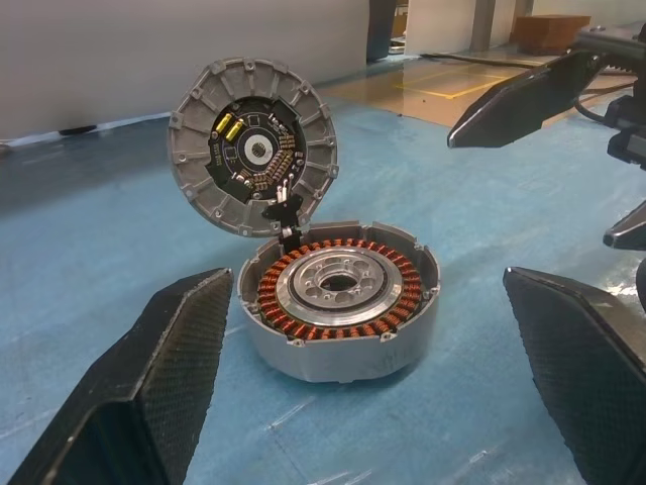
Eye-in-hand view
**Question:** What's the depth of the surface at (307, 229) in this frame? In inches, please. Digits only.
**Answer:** 8.6

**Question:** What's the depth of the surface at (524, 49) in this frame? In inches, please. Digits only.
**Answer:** 32.8

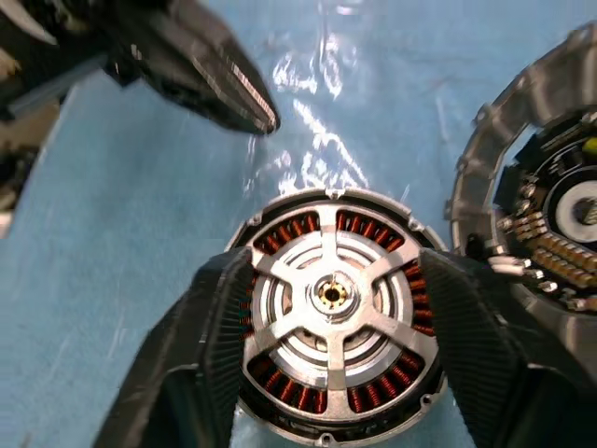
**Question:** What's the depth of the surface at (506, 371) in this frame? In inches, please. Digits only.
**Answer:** 2.5

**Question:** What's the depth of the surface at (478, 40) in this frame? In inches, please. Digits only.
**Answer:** 9.1

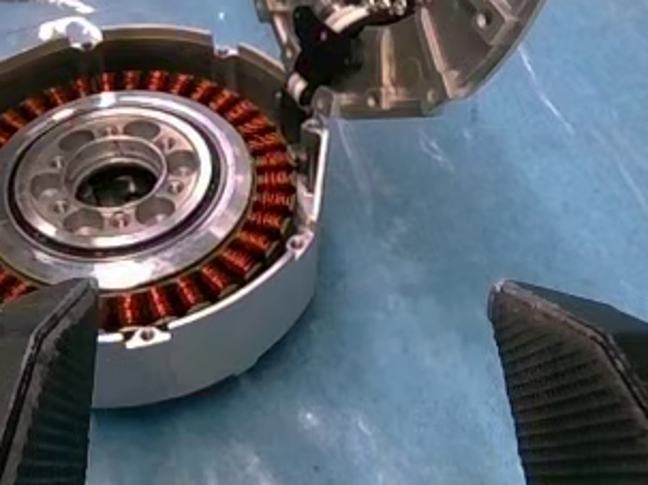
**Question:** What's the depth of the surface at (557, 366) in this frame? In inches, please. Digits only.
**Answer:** 3.7

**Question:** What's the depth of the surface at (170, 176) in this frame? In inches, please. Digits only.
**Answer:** 7.1

